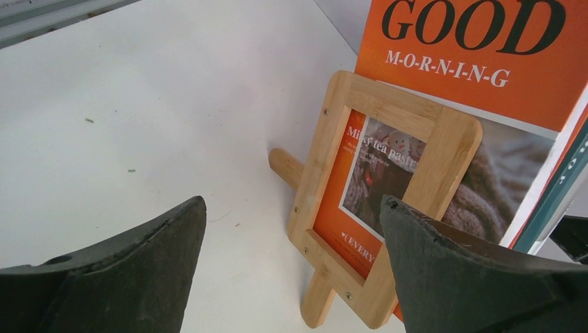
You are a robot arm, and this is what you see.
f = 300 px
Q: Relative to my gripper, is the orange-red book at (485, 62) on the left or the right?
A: right
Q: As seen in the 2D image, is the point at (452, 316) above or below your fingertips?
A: below
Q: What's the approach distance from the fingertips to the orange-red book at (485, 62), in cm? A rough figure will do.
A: 9 cm
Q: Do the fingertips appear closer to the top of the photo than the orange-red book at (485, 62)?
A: no
